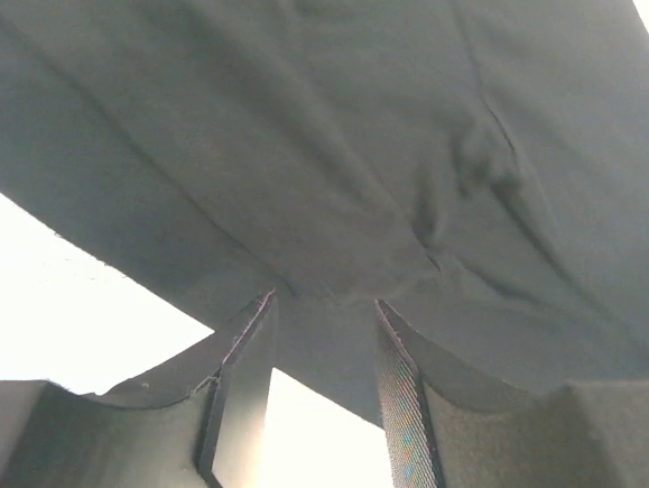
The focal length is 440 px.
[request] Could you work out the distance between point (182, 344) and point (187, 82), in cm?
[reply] I get 11.4 centimeters.
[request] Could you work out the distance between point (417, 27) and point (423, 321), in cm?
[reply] I get 14.5 centimeters.
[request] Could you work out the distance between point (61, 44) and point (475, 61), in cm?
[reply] I get 16.6 centimeters.
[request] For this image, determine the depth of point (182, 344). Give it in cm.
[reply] Maybe 20.1 centimeters.
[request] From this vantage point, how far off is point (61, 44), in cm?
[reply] 15.5 centimeters, roughly.
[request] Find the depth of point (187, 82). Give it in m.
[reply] Approximately 0.170 meters.
